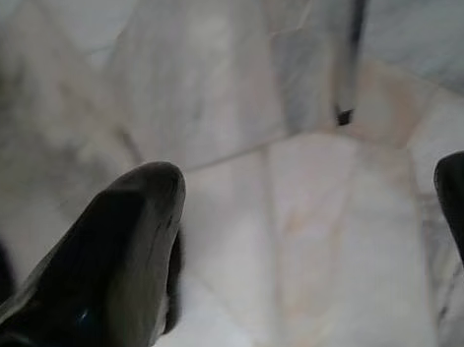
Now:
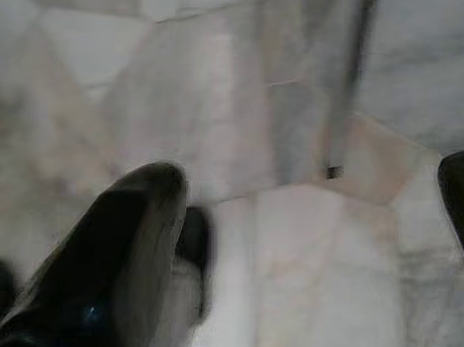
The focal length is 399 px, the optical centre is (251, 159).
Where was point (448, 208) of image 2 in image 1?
on the gripper
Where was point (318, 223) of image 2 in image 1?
[333, 172]
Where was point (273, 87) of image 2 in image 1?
[276, 36]
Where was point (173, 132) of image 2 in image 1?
[179, 90]
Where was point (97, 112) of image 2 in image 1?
[99, 76]
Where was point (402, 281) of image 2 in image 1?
[422, 224]
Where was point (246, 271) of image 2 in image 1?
[264, 226]
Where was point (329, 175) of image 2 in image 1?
[340, 122]
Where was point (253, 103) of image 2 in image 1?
[258, 54]
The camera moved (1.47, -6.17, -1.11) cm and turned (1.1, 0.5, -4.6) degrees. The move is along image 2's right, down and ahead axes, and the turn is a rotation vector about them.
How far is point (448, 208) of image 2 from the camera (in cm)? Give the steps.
Match in image 1: it moves with the camera, so can't triangulate
Depth by eye ≈ 9.7 cm
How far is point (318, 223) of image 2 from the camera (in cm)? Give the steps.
Match in image 1: (333, 172)
Lens distortion: small
Corrected for the turn = (333, 172) rotated by (-1.1, -0.5, 4.6) degrees = (328, 186)
Parallax in y = 186 - 223 = -37 px
Pixels from centre = 186 - 159 = 27 px
Depth = (focal length × move down - pixels from centre × move ahead) / parallax = (399 × (-6.17) - 27 × (-1.11)) / (-37) = (-2461.83 - (-29.97)) / (-37) = -2431.86 / (-37) = 65.7 cm
